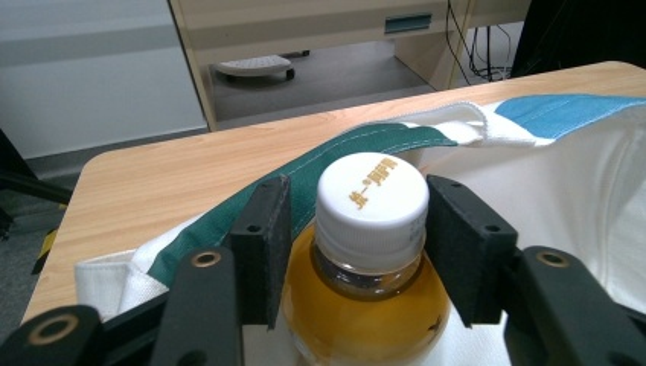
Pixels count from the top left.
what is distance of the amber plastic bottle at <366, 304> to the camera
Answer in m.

0.081

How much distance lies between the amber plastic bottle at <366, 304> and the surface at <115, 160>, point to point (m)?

0.388

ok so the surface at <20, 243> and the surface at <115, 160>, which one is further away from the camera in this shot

surface at <20, 243>

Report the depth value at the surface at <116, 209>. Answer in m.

0.316

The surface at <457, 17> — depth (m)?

1.444

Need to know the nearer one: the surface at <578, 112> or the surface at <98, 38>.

surface at <578, 112>

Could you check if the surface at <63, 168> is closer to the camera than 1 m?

no

